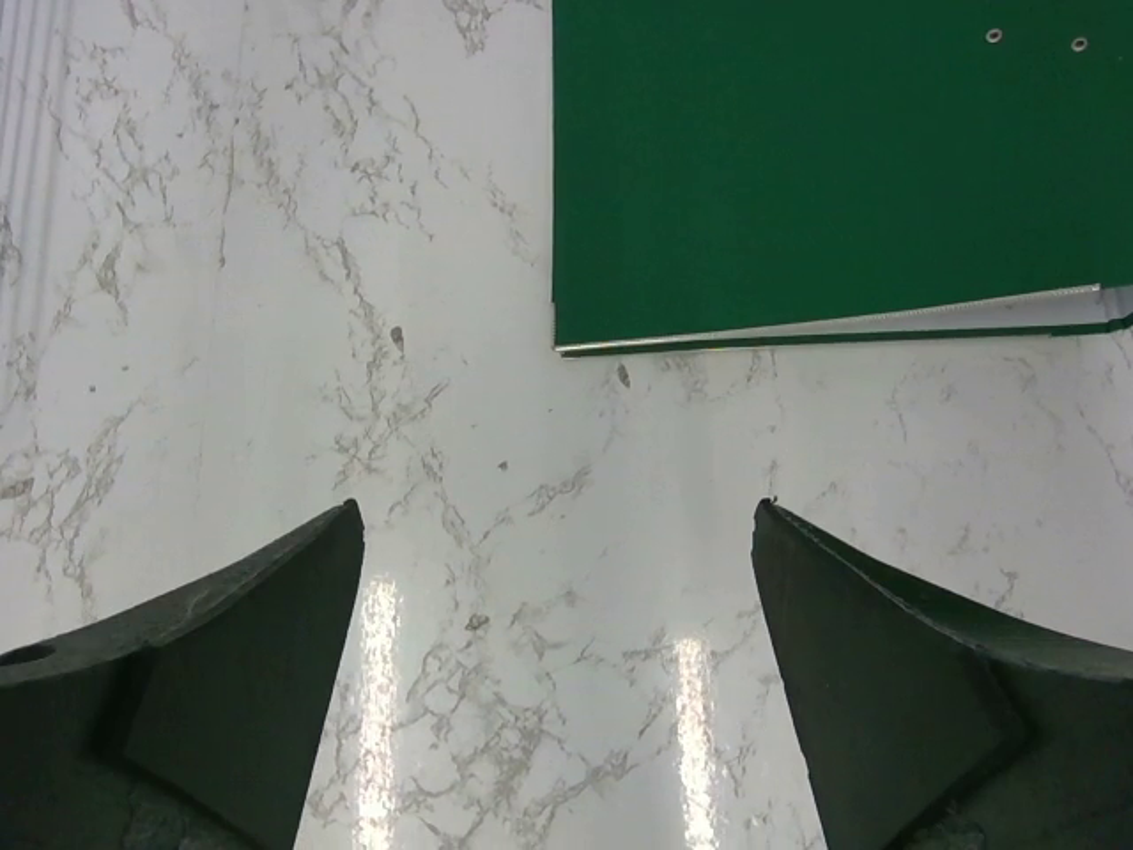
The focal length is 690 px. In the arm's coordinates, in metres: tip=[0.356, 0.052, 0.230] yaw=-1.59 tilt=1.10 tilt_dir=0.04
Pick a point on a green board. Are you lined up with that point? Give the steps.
Green board: pixel (801, 160)
Spot straight below the gripper: (599, 562)
Error right in the picture ≈ 0.106 m
Error up in the picture ≈ 0.196 m
Picture right, in the arm's axes = (cos(yaw), sin(yaw)) = (cos(-1.59), sin(-1.59)) = (-0.019, -1.000)
Picture up, in the arm's axes = (-sin(yaw), cos(yaw)) = (1.000, -0.019)
Move = error right × picture right + error up × picture up = 0.106 × (-0.019, -1.000) + 0.196 × (1.000, -0.019) = (0.194, -0.110) m
Goal = tip + move = (0.356, 0.052) + (0.194, -0.110) = (0.550, -0.058) m
Length of the move = √(0.194² + (-0.110)²) = 0.223 m
Lined up (within 0.02 m)? 0.223 ≥ 0.02, so no
